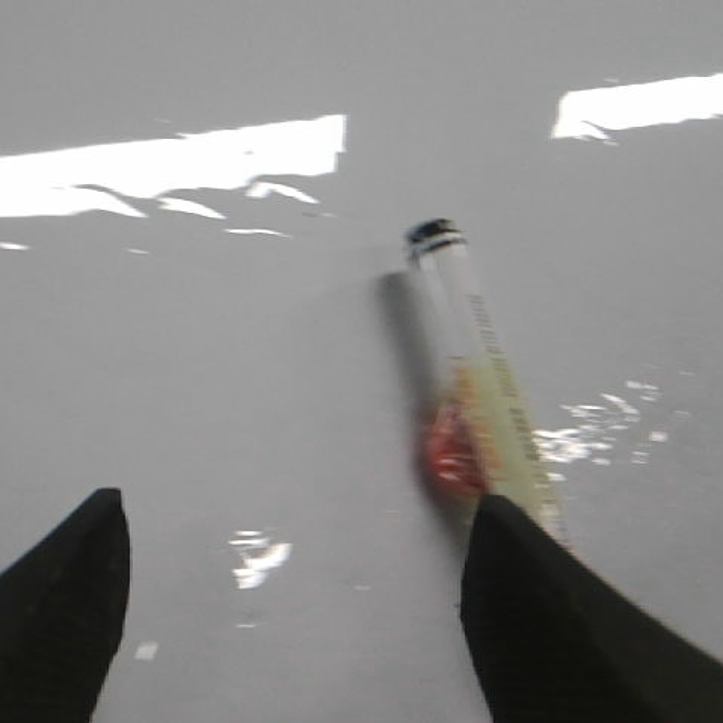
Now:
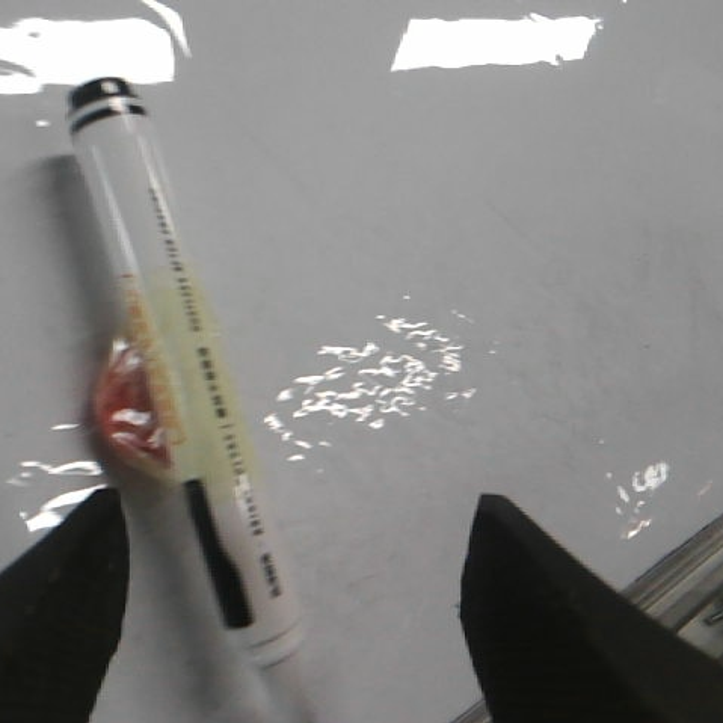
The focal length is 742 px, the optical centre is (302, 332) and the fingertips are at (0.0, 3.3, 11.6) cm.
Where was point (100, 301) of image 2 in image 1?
[421, 377]
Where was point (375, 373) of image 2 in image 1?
[623, 429]
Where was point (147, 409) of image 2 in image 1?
[471, 455]
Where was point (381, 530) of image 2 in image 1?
[642, 563]
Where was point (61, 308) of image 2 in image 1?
[395, 383]
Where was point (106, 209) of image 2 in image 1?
[439, 310]
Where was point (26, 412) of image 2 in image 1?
[377, 456]
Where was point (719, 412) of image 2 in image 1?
out of view
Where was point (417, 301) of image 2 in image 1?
[655, 366]
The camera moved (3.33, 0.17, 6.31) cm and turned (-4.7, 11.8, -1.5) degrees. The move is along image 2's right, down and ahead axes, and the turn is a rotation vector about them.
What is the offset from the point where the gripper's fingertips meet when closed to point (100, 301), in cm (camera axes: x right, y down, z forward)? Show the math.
In image 1: (421, 377)
Lens distortion: small
Corrected for the turn = (421, 377) rotated by (4.7, -11.8, 1.5) degrees = (267, 317)
Parallax in x = 267 - 100 = 167 px
Pixels from centre = 267 - 302 = -35 px
Depth = (focal length · move right - pixels from centre · move ahead) / parallax = (742 · 3.33 - (-35) · 6.31) / 167 = (2470.86 - (-220.85)) / 167 = 2691.71 / 167 = 16.1 cm
Right of the camera = (x - centre x) · depth / focal length = (100 - 302) · 16.1 / 742 = -4.4 cm
Down from the camera = (y - centre y) · depth / focal length = (301 - 332) · 16.1 / 742 = -0.7 cm
Offset = (right, down, depth) - fingertips = (-4.4, -0.7, 16.1) - (0.0, 3.3, 11.6) = (-4.4, -4.0, 4.5) cm
Is that point where the fingertips would close? no
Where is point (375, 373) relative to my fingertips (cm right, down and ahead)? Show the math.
In image 1: (623, 429)
Lens distortion: small
Corrected for the turn = (623, 429) rotated by (4.7, -11.8, 1.5) degrees = (451, 369)
Parallax in x = 451 - 375 = 76 px
Pixels from centre = 451 - 302 = 149 px
Depth = (focal length · move right - pixels from centre · move ahead) / parallax = (742 · 3.33 - 149 · 6.31) / 76 = (2470.86 - 940.19) / 76 = 1530.67 / 76 = 20.1 cm
Right of the camera = (x - centre x) · depth / focal length = (375 - 302) · 20.1 / 742 = 2.0 cm
Down from the camera = (y - centre y) · depth / focal length = (373 - 332) · 20.1 / 742 = 1.1 cm
Offset = (right, down, depth) - fingertips = (2.0, 1.1, 20.1) - (0.0, 3.3, 11.6) = (2.0, -2.2, 8.5) cm
Is that point where the fingertips would close? no
